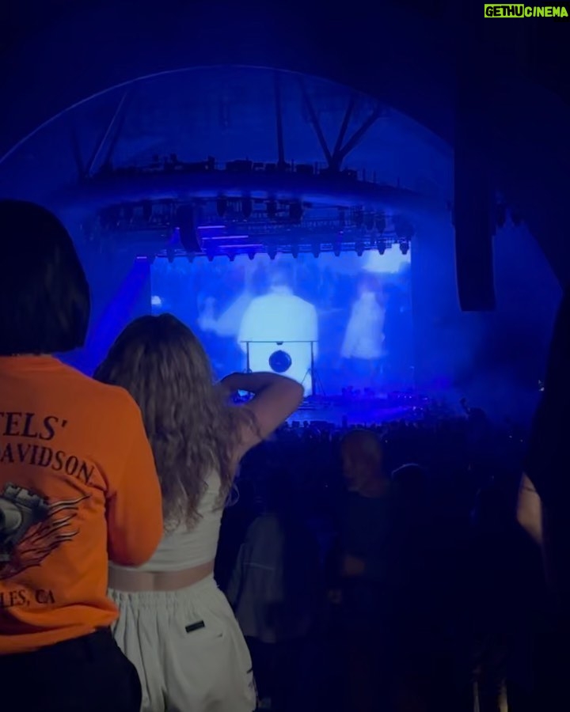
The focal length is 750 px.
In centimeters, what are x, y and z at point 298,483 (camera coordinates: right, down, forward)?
(9, 80, 468)

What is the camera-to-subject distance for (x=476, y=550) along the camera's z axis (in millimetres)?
2795

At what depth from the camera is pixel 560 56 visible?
4.09 meters

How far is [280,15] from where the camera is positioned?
474 cm

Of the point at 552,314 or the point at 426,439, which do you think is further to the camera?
the point at 552,314

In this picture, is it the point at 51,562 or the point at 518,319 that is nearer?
the point at 51,562

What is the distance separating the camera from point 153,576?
184 centimetres

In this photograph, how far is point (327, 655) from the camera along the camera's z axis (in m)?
3.41

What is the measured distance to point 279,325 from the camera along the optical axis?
1565 centimetres

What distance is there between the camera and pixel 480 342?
1223cm

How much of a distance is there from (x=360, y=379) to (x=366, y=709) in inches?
509

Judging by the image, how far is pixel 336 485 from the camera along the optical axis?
419 cm

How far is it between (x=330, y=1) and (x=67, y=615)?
13.9ft

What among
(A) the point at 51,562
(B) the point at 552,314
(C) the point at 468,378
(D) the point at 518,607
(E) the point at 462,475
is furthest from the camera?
(C) the point at 468,378

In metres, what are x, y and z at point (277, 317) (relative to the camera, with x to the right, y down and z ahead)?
(-0.16, -0.80, 15.73)

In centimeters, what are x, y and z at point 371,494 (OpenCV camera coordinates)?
(36, 57, 310)

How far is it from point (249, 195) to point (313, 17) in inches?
183

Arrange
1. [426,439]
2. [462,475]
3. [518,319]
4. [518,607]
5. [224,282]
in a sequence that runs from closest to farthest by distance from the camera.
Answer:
1. [518,607]
2. [462,475]
3. [426,439]
4. [518,319]
5. [224,282]

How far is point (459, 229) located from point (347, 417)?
8813 millimetres

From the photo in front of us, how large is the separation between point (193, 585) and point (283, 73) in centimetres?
747

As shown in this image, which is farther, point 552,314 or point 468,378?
point 468,378

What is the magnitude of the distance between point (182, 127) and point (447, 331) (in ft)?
20.5

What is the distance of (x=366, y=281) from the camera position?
1595cm
